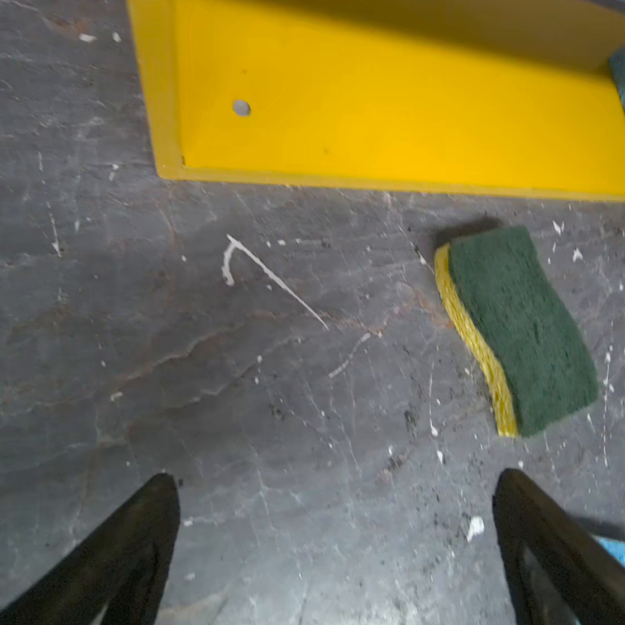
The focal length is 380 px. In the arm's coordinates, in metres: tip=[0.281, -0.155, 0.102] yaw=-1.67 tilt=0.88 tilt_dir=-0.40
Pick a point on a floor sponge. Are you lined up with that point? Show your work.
Floor sponge: at (519, 331)
Spot straight below the gripper: (271, 471)
Offset right in the picture ≈ 0.134 m
Offset up in the picture ≈ 0.069 m
Picture right, in the arm's axes = (cos(yaw), sin(yaw)) = (cos(-1.67), sin(-1.67)) = (-0.099, -0.995)
Picture up, in the arm's axes = (-sin(yaw), cos(yaw)) = (0.995, -0.099)
Move = offset right × picture right + offset up × picture up = 0.134 × (-0.099, -0.995) + 0.069 × (0.995, -0.099) = (0.055, -0.140) m
New position = tip + move = (0.281, -0.155) + (0.055, -0.140) = (0.336, -0.295) m
Distance to move = √(0.055² + (-0.140)²) = 0.150 m
Lined up (within 0.02 m)? 0.150 ≥ 0.02, so no
